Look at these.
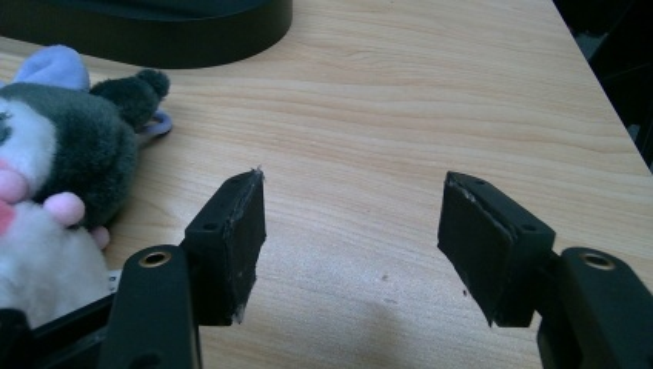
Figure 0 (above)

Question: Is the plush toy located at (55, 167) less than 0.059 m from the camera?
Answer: No

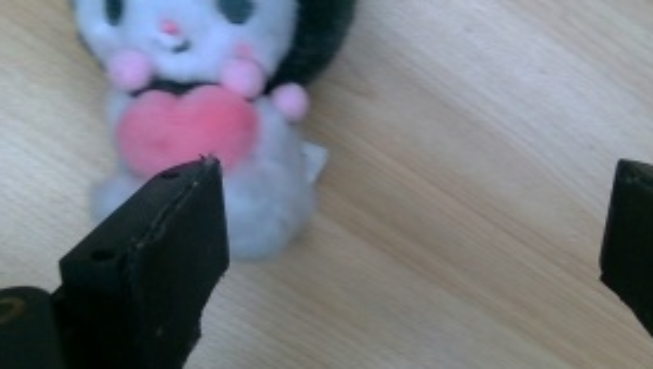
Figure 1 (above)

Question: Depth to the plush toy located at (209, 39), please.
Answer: Around 0.121 m

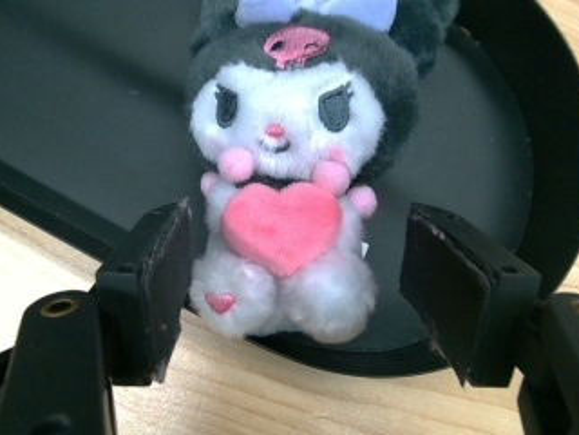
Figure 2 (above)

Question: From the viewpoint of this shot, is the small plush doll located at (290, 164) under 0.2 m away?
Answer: Yes

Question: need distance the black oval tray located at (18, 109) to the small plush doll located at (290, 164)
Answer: Around 0.113 m

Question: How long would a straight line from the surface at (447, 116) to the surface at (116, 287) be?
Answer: Around 0.146 m

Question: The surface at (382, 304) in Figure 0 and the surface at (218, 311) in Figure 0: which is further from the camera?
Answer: The surface at (382, 304) in Figure 0

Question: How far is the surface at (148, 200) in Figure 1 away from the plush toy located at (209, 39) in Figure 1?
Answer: Around 0.054 m

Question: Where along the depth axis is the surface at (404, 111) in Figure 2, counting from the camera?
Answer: Around 0.119 m

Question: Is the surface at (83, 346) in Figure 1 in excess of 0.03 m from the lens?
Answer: Yes

